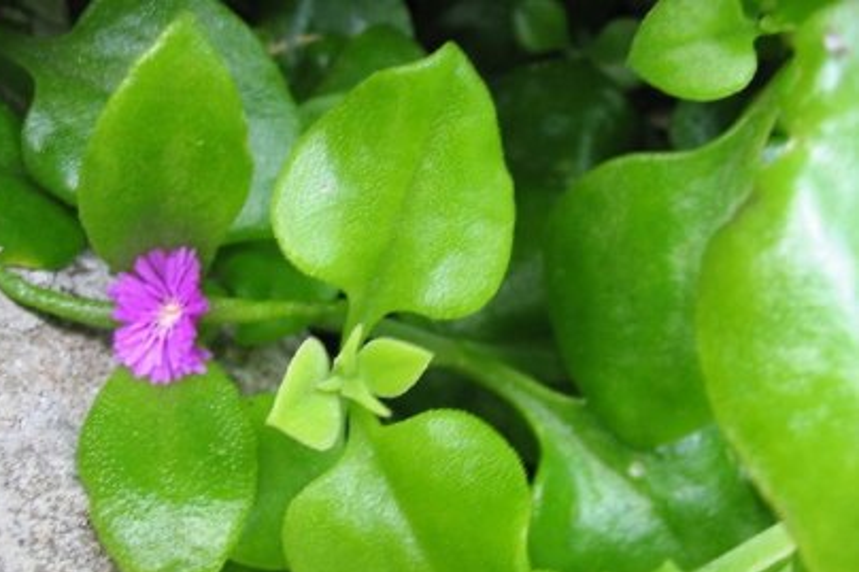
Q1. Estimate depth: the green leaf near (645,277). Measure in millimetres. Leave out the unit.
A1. 240

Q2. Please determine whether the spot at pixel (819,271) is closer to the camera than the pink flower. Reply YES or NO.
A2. YES

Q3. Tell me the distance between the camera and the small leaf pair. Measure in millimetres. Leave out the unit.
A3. 226

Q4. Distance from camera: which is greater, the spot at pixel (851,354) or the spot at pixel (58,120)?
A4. spot at pixel (58,120)

